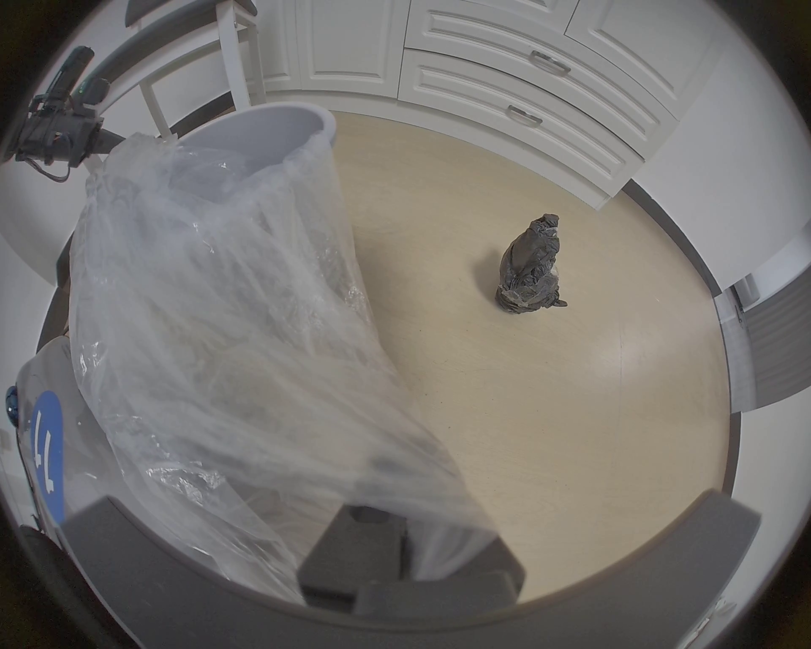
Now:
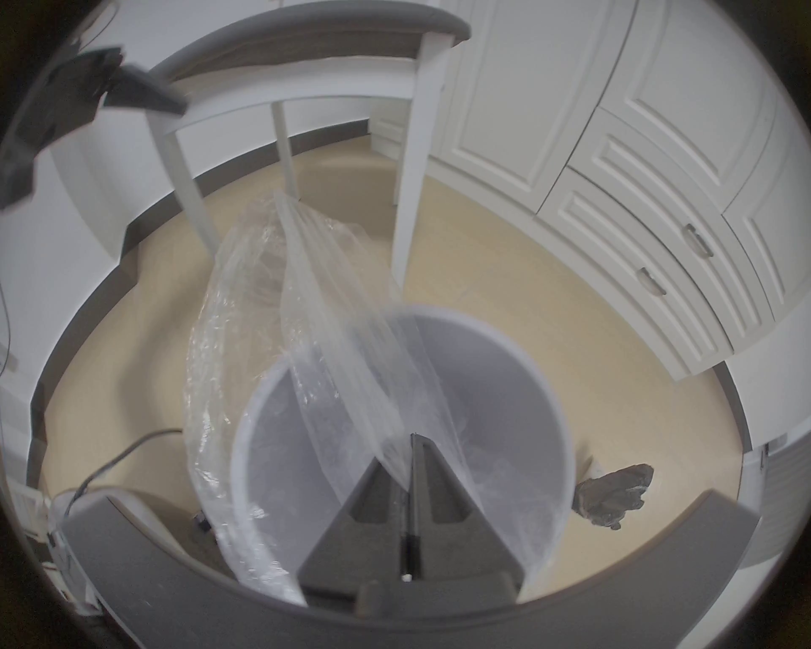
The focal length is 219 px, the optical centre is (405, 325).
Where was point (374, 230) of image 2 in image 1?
hidden
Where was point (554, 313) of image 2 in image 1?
[430, 164]
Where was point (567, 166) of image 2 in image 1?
[405, 48]
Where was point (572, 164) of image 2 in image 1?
[408, 45]
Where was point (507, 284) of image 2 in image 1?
[377, 155]
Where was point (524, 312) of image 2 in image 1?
[396, 168]
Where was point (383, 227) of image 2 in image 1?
hidden
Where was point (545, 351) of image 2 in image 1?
[423, 189]
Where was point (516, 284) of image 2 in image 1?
[386, 153]
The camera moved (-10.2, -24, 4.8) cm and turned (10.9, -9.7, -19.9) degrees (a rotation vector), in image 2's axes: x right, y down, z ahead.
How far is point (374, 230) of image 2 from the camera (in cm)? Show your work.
Match in image 1: hidden, so can't triangulate
Estimated depth ≈ 56.2 cm
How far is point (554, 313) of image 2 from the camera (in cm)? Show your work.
Match in image 1: (430, 164)
Lens distortion: too large to triangulate
Estimated depth ≈ 50.0 cm
